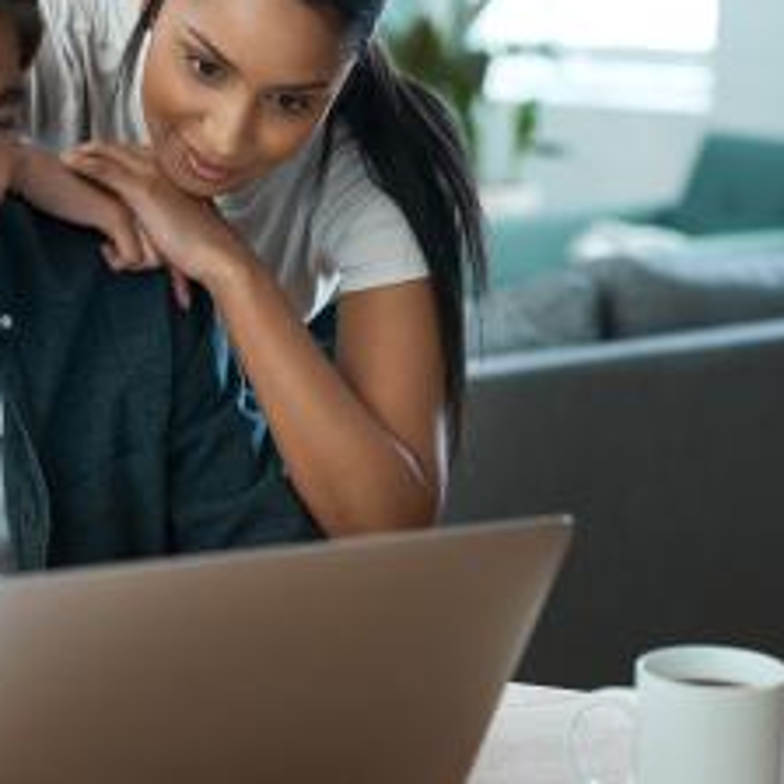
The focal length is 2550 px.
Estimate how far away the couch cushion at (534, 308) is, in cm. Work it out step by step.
Edge pixels: (470, 319), (599, 303)
Actual size: about 16.9 cm
Size in pixels = sqrt((599 - 470)^2 + (319 - 303)^2) = 130 px
Depth = focal length * actual size / size in pixels = 2550 * 16.9 / 130 = 331.5 cm
